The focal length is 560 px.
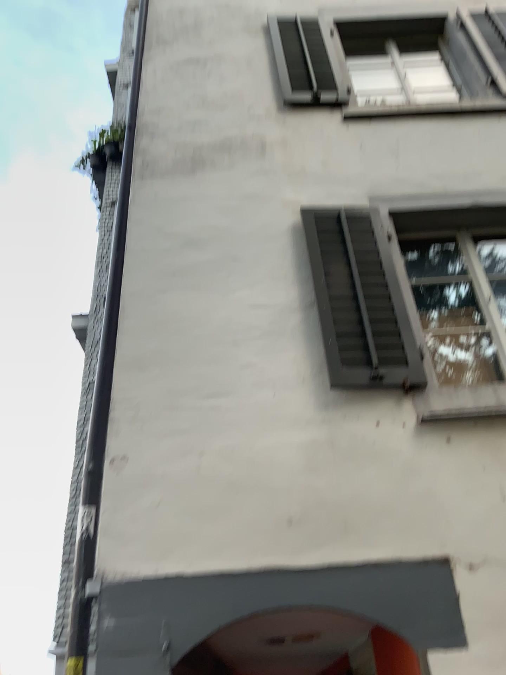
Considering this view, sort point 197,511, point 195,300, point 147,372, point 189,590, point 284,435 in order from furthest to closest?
1. point 195,300
2. point 147,372
3. point 284,435
4. point 197,511
5. point 189,590

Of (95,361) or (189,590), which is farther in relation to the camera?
(95,361)

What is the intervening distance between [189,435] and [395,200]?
2.17 meters

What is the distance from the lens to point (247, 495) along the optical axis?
2.83 m

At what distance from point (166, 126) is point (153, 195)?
777 millimetres

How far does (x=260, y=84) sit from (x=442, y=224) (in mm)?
1959

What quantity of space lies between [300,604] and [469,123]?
3719mm

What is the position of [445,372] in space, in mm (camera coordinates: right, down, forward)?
(1083, 204, 3188)

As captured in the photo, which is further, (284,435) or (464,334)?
(464,334)

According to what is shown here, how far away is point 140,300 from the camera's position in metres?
3.53

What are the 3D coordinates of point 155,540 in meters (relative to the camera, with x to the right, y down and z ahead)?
(-0.48, 0.99, 2.73)

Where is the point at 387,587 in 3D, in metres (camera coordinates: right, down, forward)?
(0.61, 1.16, 2.58)

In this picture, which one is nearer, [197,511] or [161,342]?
[197,511]

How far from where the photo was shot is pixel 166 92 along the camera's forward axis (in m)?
4.69

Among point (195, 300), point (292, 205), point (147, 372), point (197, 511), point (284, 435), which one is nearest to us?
point (197, 511)

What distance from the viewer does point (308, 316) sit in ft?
11.2

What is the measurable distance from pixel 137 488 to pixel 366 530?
3.82 feet

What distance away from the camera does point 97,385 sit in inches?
130

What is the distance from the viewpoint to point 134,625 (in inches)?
99.7

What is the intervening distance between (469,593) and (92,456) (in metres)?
1.98

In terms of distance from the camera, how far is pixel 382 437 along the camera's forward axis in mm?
2977

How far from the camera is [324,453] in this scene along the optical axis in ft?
9.64

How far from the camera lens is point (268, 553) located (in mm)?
2695
